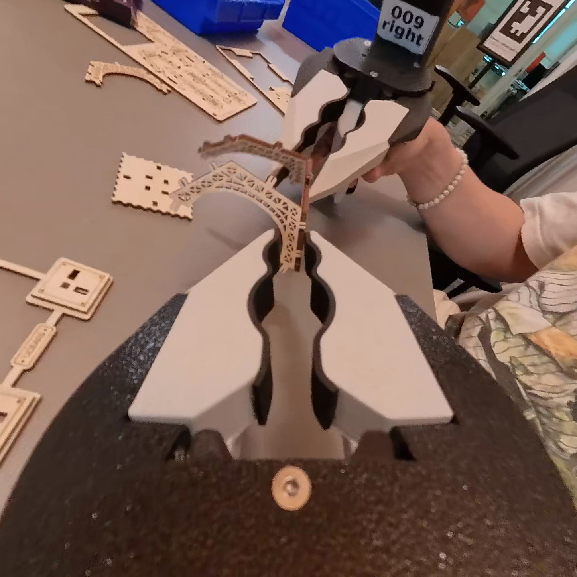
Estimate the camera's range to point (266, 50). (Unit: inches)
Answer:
approx. 18.2 in
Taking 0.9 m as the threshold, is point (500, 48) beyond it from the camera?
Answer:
yep
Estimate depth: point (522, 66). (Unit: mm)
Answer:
approx. 3734 mm
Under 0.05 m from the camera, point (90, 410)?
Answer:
nope
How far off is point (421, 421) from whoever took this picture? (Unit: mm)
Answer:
approx. 65 mm
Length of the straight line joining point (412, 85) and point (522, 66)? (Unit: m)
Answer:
approx. 5.206 m
